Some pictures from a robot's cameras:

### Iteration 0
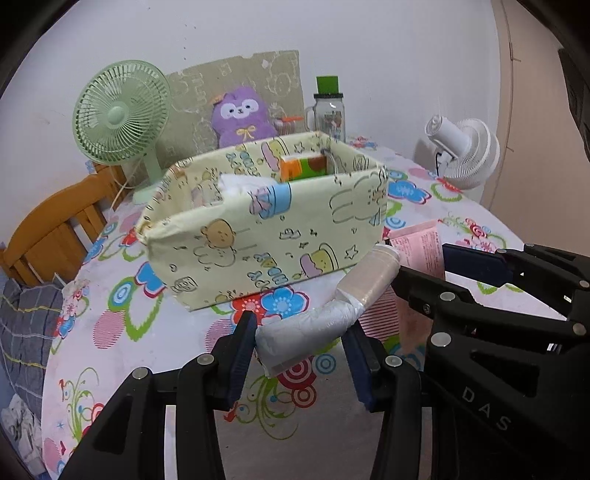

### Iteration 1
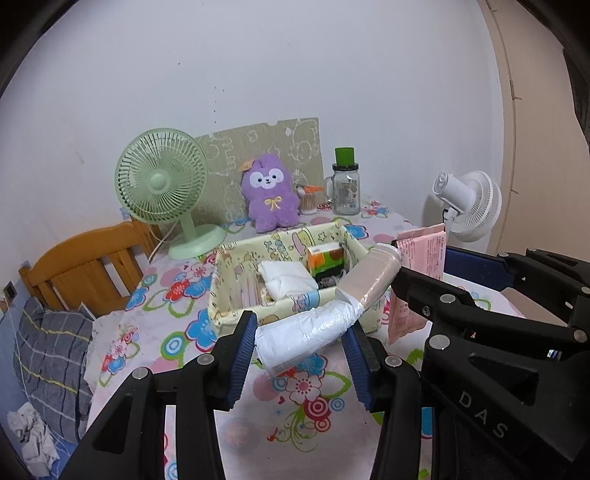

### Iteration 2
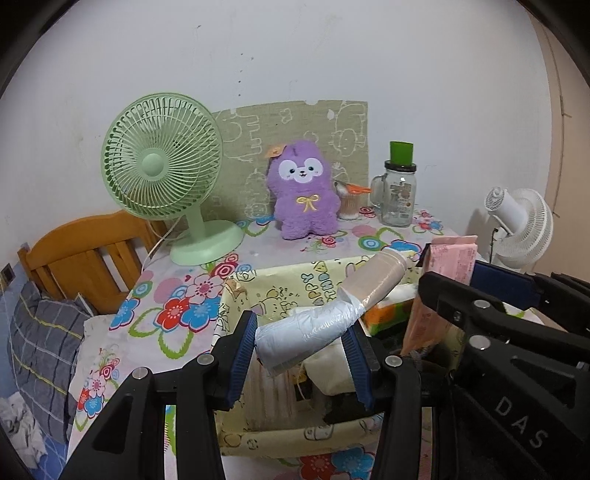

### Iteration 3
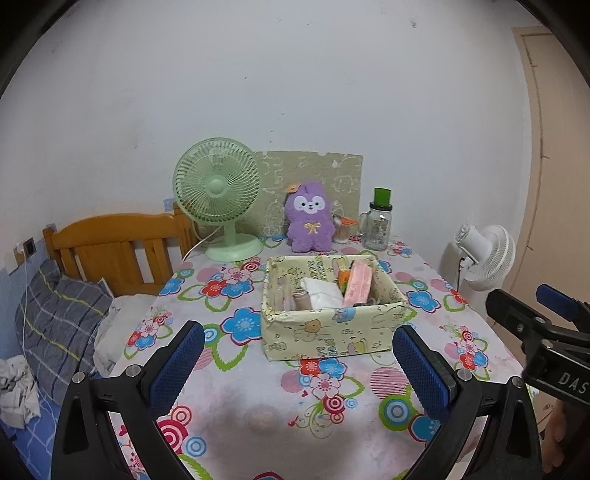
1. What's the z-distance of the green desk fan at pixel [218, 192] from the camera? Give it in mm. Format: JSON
{"estimate_mm": 473}
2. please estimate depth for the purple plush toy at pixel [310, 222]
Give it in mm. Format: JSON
{"estimate_mm": 637}
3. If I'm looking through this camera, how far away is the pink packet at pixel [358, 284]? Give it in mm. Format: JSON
{"estimate_mm": 367}
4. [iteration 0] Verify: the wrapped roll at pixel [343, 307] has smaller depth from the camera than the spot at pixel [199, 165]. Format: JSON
{"estimate": true}
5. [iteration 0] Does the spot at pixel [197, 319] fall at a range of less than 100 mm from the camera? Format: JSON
{"estimate": false}
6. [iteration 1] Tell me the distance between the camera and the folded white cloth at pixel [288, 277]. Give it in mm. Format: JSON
{"estimate_mm": 294}
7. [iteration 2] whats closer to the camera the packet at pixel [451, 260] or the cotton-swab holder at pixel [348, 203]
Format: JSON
{"estimate": "packet"}
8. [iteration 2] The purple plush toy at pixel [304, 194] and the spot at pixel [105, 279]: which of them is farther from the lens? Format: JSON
{"estimate": "spot at pixel [105, 279]"}
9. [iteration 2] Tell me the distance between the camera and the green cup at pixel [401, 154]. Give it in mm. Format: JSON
{"estimate_mm": 395}
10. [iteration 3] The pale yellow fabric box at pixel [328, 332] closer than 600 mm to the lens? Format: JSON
{"estimate": true}
